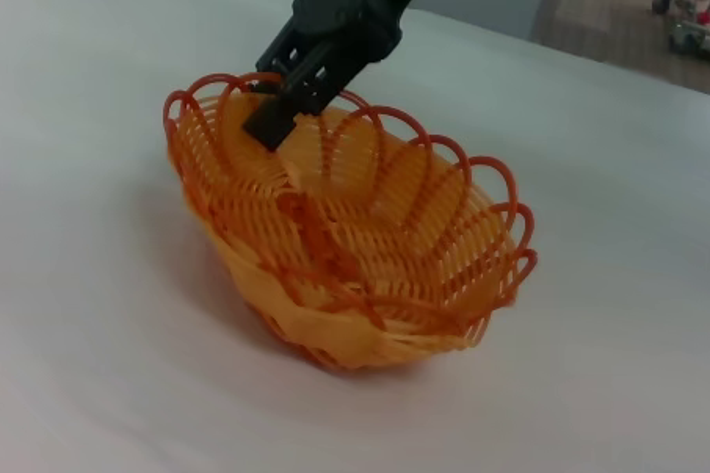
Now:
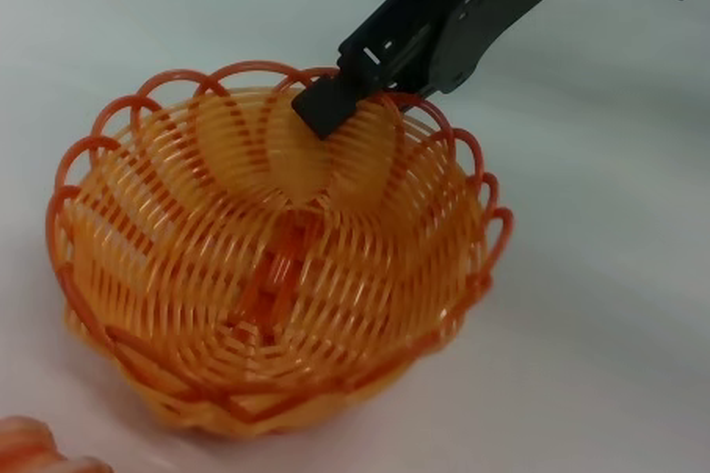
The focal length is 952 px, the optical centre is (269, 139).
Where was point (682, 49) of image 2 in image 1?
[553, 119]
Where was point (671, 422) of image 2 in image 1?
[496, 452]
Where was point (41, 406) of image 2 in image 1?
out of view
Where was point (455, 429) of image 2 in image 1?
[294, 450]
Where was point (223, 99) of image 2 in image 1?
moved
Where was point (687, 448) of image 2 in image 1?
out of view
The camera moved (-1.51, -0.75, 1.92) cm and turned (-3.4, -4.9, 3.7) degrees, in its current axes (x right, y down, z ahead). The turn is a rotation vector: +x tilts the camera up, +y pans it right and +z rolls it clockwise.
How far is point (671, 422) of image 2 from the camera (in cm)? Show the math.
Match in image 1: (496, 452)
Lens distortion: small
With the camera's turn undone = (496, 452) rotated by (3.4, 4.9, -3.7) degrees = (598, 380)
Shift in x = 598 - 671 = -73 px
Pixels from centre = 598 - 269 = 329 px
Depth = (focal length * move right - pixels from centre * move ahead) / shift = (952 * (-1.51) - 329 * 1.92) / (-73) = (-1437.52 - 631.68) / (-73) = -2069.2 / (-73) = 28.3 cm
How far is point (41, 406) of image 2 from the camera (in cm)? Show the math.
Match in image 1: out of view, so can't triangulate
Depth: about 26.6 cm
